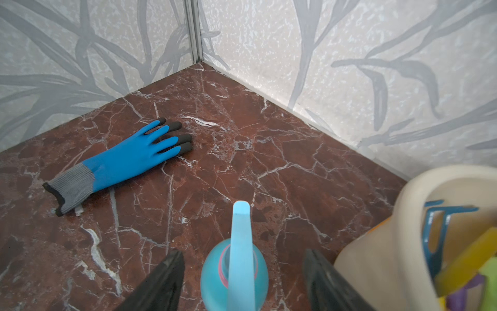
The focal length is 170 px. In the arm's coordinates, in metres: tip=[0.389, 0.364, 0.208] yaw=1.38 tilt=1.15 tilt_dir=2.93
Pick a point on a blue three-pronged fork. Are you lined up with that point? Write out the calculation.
Blue three-pronged fork: at (435, 260)
Spot straight below the gripper: (242, 263)
Offset right in the image ≈ 0.207 m
Offset up in the image ≈ 0.019 m
Image right, in the arm's axes = (cos(yaw), sin(yaw)) = (cos(1.38), sin(1.38)) = (0.190, 0.982)
Image up, in the arm's axes = (-sin(yaw), cos(yaw)) = (-0.982, 0.190)
Move = offset right · image right + offset up · image up = 0.207 · (0.190, 0.982) + 0.019 · (-0.982, 0.190) = (0.021, 0.207) m
Goal = tip + move = (0.389, 0.364) + (0.021, 0.207) = (0.410, 0.571) m
Distance to move = √(0.021² + 0.207²) = 0.208 m
Lined up (within 0.02 m)? 0.208 ≥ 0.02, so no
